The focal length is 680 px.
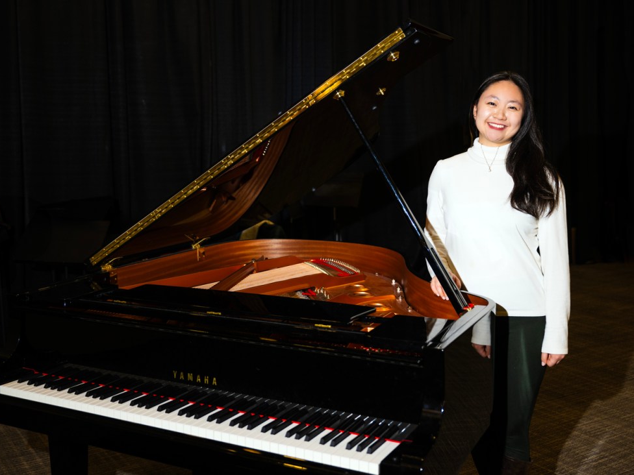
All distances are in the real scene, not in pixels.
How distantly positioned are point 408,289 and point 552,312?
0.52m

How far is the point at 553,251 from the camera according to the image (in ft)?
6.69

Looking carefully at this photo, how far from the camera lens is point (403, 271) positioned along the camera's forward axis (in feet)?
8.30

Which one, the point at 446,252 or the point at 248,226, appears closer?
the point at 446,252

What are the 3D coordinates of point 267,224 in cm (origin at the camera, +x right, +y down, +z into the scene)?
(-36, -10, 489)

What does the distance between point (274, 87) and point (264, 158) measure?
322 cm

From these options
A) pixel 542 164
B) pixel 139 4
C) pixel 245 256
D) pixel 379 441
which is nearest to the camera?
pixel 379 441

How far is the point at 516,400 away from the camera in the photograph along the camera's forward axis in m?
2.17

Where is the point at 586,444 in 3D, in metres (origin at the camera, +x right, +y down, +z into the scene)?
(1.21, 0.93, 3.05)

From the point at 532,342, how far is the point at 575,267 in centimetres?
575

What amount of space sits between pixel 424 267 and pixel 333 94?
110 inches

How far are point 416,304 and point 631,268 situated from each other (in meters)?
5.94

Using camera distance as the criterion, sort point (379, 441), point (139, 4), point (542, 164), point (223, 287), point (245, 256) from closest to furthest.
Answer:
point (379, 441), point (542, 164), point (223, 287), point (245, 256), point (139, 4)

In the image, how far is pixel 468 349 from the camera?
1621 millimetres

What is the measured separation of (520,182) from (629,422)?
73.1 inches

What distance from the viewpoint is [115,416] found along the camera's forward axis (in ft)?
5.54

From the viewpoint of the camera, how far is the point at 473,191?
6.98 feet

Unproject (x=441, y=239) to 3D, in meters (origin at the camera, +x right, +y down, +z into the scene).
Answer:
(0.43, 0.01, 2.32)

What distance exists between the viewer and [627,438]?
310 centimetres

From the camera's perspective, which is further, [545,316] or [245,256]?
[245,256]

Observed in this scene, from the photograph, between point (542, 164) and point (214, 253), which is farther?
point (214, 253)

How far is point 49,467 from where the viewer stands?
2841 millimetres

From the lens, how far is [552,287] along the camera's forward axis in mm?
2047
